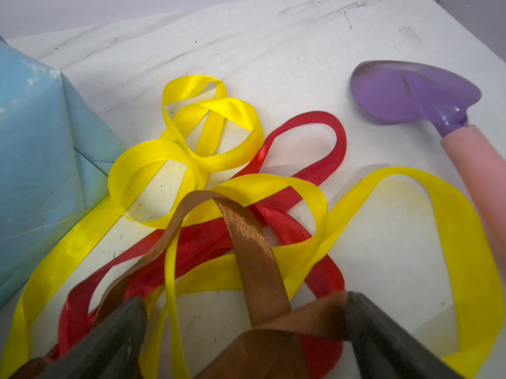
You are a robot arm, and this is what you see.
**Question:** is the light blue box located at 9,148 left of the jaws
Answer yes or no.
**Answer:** yes

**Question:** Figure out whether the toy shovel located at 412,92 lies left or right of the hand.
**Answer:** right

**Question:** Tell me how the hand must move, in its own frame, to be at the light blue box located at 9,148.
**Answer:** left: 11.2 cm, up: 5.7 cm, forward: 3.4 cm

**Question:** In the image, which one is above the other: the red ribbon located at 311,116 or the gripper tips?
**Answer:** the red ribbon located at 311,116

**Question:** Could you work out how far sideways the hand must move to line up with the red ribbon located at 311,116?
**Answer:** right: 4.8 cm

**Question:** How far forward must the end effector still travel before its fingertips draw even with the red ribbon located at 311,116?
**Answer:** 9.6 cm

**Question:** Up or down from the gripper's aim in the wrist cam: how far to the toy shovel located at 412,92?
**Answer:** up: 7.6 cm

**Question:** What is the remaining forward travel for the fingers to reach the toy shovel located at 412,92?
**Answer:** 9.8 cm

